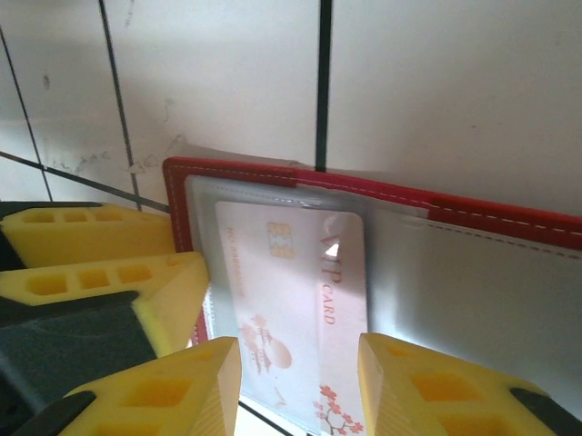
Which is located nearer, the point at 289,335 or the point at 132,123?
the point at 289,335

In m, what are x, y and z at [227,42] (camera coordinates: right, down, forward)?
(-0.020, -0.056, 0.111)

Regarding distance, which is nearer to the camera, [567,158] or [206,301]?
[567,158]

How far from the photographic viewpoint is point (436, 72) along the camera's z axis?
8.1cm

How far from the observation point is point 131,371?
72mm

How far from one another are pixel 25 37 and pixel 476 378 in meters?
0.24

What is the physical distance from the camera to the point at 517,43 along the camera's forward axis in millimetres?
71

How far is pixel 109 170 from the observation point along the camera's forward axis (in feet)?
0.58

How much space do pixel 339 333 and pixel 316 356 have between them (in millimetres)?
15

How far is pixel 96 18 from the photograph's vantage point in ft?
0.47

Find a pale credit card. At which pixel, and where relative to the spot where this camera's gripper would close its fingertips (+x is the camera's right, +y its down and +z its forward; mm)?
(296, 291), offset (0, -11, 27)

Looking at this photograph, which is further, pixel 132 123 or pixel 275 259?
pixel 132 123

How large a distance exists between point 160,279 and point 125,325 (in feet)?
0.06

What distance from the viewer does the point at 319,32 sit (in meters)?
0.09

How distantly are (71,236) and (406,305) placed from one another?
12.2cm

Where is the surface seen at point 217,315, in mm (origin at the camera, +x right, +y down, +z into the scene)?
(-30, 39, 149)

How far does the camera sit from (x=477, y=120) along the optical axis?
0.263 feet

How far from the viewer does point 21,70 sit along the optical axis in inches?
7.65
